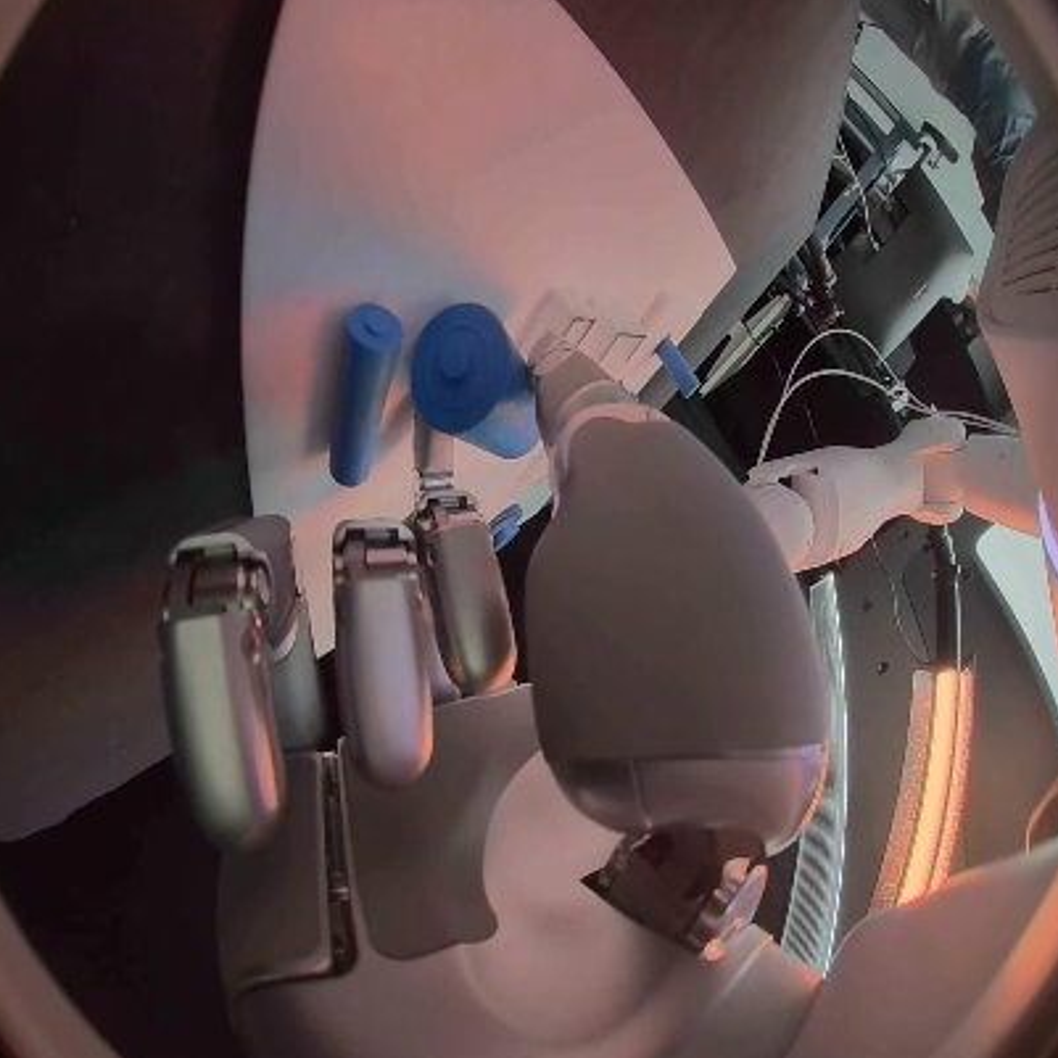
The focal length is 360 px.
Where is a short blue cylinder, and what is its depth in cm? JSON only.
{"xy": [370, 333], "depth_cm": 7.6}
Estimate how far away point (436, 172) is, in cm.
7.0
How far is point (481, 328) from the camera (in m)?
0.10
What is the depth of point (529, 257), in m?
0.11
